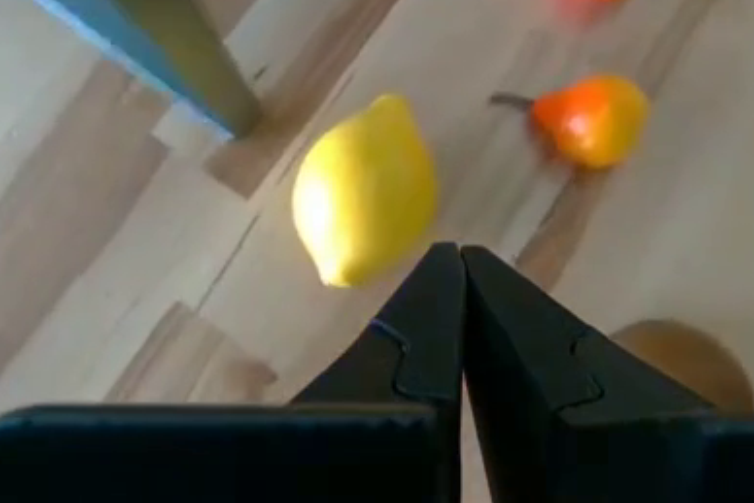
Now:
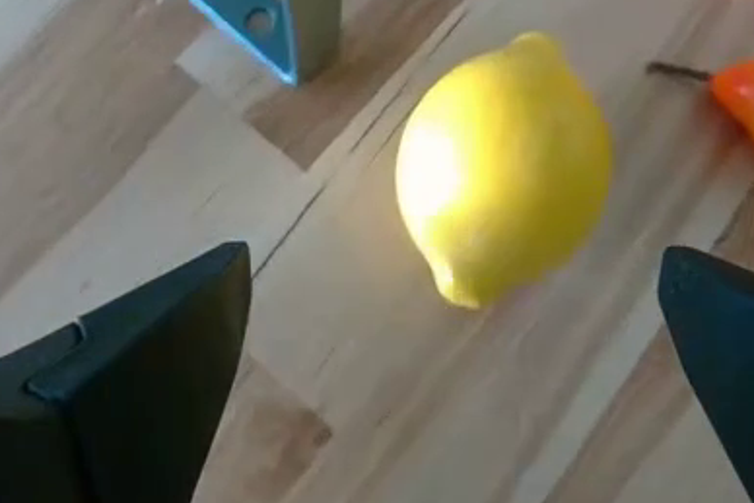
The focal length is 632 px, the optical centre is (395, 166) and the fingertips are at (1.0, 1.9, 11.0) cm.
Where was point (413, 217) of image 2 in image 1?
[304, 235]
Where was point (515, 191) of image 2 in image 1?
[361, 215]
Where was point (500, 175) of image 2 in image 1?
[350, 207]
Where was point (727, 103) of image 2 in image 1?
[544, 123]
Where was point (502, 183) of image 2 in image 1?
[352, 211]
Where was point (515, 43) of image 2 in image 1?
[372, 106]
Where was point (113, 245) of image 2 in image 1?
[123, 266]
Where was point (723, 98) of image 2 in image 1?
[541, 119]
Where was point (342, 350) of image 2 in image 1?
[280, 320]
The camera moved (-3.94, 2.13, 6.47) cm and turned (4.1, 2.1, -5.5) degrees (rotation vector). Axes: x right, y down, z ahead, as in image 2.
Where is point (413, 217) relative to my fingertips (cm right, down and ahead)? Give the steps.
Same point in image 1: (304, 235)
Lens distortion: small
With the camera's turn undone = (304, 235) rotated by (-4.1, -2.1, 5.5) degrees = (271, 271)
Parallax in x = 271 - 413 = -142 px
Pixels from centre = 271 - 395 = -124 px
Depth = (focal length * move right - pixels from centre * move ahead) / parallax = (632 * (-3.94) - (-124) * 6.47) / (-142) = (-2490.08 - (-802.28)) / (-142) = -1687.8 / (-142) = 11.9 cm
Right of the camera = (x - centre x) * depth / focal length = (413 - 395) * 11.9 / 632 = 0.3 cm
Down from the camera = (y - centre y) * depth / focal length = (217 - 166) * 11.9 / 632 = 1.0 cm
From the fingertips = (right, down, depth) - fingertips = (0.3, 1.0, 11.9) - (1.0, 1.9, 11.0) = (-0.7, -0.9, 0.9) cm
If I closed now, would that point be between the fingertips? maybe
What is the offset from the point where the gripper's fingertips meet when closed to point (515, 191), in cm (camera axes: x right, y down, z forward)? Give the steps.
Same point in image 1: (361, 215)
Lens distortion: small
With the camera's turn undone = (361, 215) rotated by (-4.1, -2.1, 5.5) degrees = (331, 256)
Parallax in x = 331 - 515 = -184 px
Pixels from centre = 331 - 395 = -64 px
Depth = (focal length * move right - pixels from centre * move ahead) / parallax = (632 * (-3.94) - (-64) * 6.47) / (-184) = (-2490.08 - (-414.08)) / (-184) = -2076 / (-184) = 11.3 cm
Right of the camera = (x - centre x) * depth / focal length = (515 - 395) * 11.3 / 632 = 2.1 cm
Down from the camera = (y - centre y) * depth / focal length = (191 - 166) * 11.3 / 632 = 0.4 cm
From the fingertips = (right, down, depth) - fingertips = (2.1, 0.4, 11.3) - (1.0, 1.9, 11.0) = (1.1, -1.5, 0.3) cm
If I closed now, would that point be between the fingertips? maybe
